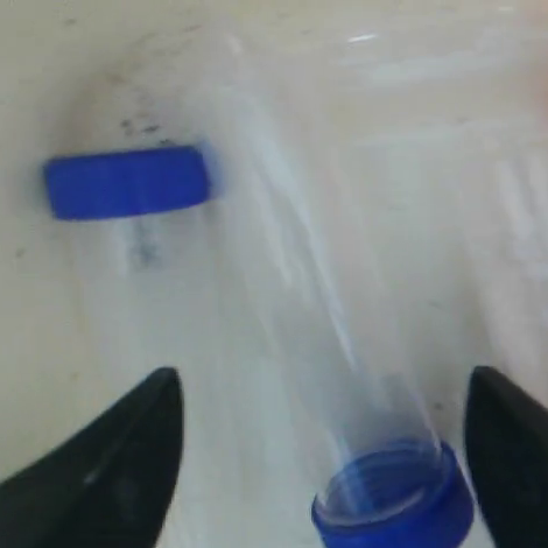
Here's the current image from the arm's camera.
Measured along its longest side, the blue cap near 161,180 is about 3.6 cm.
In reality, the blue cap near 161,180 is 1.3 cm wide.
